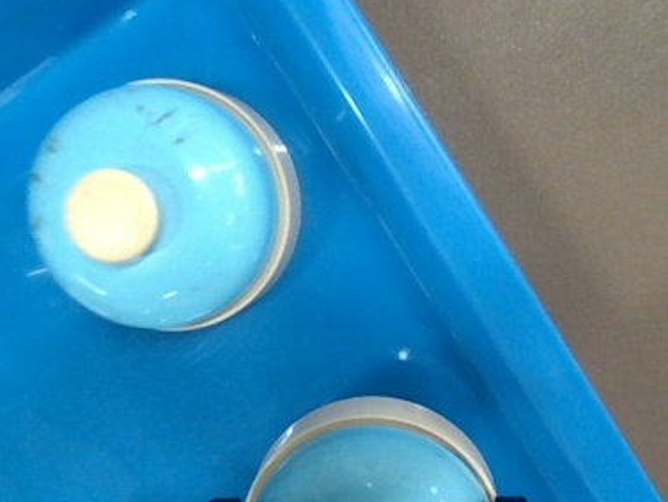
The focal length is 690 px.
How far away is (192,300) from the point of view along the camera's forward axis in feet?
0.529

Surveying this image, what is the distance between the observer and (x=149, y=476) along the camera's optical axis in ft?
0.676

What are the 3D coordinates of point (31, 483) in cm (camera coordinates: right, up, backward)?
(-8.9, -6.9, -21.1)

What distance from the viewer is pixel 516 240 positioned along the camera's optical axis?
7.24 inches

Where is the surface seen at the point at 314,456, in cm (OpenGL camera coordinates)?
(-0.4, -4.5, -15.1)

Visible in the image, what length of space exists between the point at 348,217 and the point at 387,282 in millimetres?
21

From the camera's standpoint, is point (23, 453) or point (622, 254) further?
point (23, 453)

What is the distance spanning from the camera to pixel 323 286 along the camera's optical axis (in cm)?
19.1

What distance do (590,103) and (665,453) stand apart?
0.331 ft

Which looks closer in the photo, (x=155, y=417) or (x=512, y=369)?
(x=512, y=369)

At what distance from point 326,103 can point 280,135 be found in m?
0.022

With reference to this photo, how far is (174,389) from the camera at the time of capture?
0.661 ft

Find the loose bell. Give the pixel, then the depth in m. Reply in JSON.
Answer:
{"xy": [162, 226], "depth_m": 0.152}

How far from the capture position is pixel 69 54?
0.192 m

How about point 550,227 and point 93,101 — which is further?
point 550,227

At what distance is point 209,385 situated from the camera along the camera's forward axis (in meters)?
0.200

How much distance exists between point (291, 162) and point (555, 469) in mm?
106

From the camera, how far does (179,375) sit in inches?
7.90
